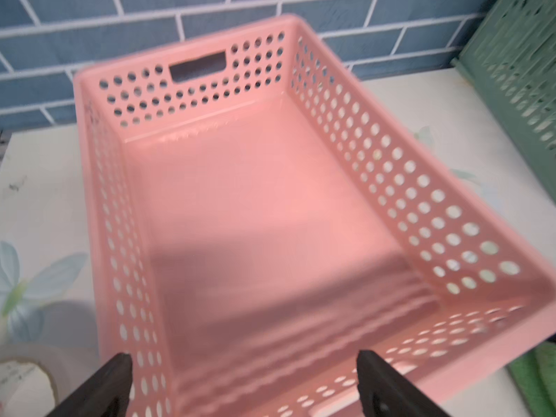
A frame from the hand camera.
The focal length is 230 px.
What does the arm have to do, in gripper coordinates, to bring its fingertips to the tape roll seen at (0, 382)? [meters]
0.182 to the left, then 0.093 down, then 0.039 forward
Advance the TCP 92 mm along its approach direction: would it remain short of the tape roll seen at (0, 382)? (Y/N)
N.
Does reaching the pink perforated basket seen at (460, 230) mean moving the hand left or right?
right
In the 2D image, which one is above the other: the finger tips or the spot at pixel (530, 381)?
The finger tips.
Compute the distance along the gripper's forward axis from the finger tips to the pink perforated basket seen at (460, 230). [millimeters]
82
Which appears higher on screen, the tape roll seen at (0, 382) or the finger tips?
The finger tips.
